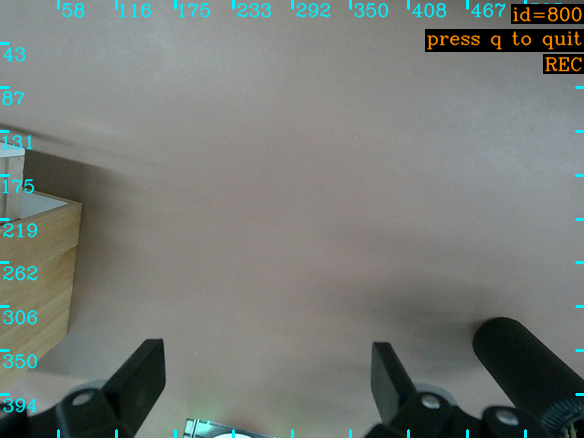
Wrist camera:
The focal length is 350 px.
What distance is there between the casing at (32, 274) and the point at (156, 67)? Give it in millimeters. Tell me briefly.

I'd say 346 mm.

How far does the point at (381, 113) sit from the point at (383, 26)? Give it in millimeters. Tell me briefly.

Best guess: 117 mm.

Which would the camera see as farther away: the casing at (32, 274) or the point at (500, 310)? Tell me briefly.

Probably the point at (500, 310).

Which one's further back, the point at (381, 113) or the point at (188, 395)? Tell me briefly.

The point at (188, 395).

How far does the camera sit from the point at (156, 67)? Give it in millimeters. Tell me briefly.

Estimated at 513 mm.

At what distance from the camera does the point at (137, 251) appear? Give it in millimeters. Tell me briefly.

The camera is 590 mm from the point at (137, 251).

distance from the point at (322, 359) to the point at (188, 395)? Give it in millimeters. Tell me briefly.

I'd say 264 mm.

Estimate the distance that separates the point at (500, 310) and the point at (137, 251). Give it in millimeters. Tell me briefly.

Roughly 621 mm in a straight line.

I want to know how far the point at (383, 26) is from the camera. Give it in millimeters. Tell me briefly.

Its depth is about 489 mm.

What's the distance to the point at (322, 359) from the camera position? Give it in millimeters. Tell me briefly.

631 mm.

